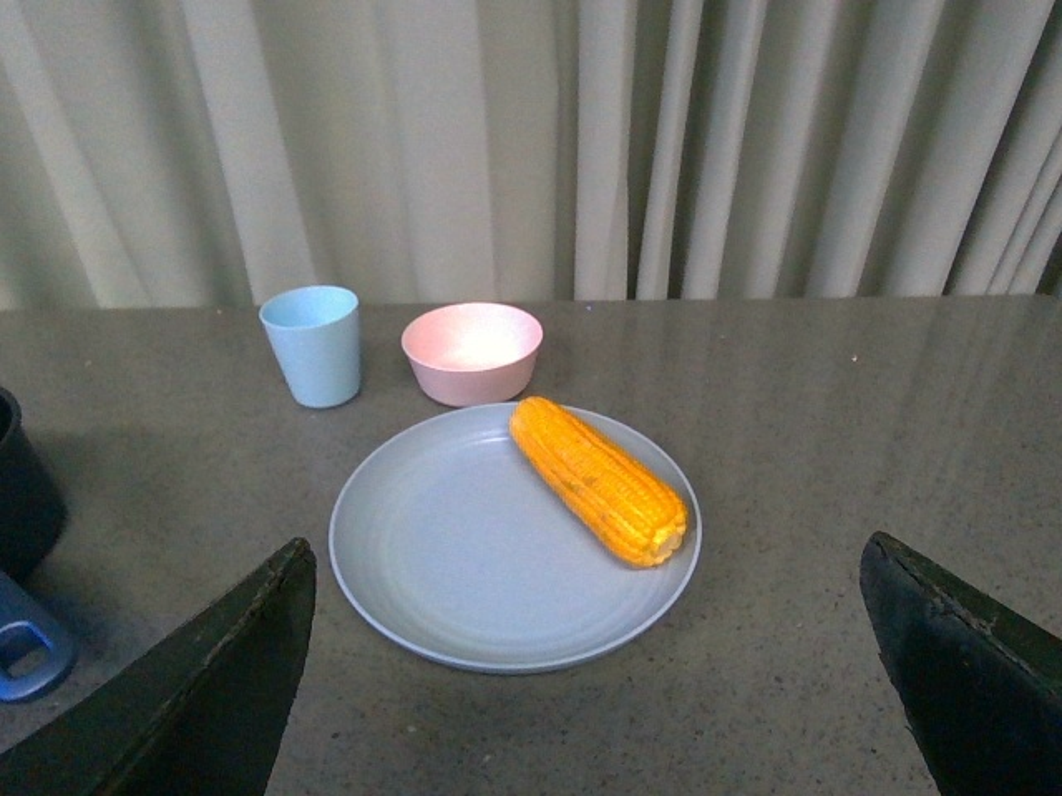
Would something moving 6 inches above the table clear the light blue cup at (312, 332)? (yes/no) yes
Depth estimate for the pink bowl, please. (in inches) 24.2 inches
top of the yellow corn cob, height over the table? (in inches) 2.0 inches
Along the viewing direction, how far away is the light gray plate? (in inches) 16.5 inches
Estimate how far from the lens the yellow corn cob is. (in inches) 15.0 inches
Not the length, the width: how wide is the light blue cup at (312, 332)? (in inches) 2.6 inches
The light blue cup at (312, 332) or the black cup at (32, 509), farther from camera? the light blue cup
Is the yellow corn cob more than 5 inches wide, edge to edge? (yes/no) no
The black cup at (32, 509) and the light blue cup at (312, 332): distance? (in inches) 8.3 inches
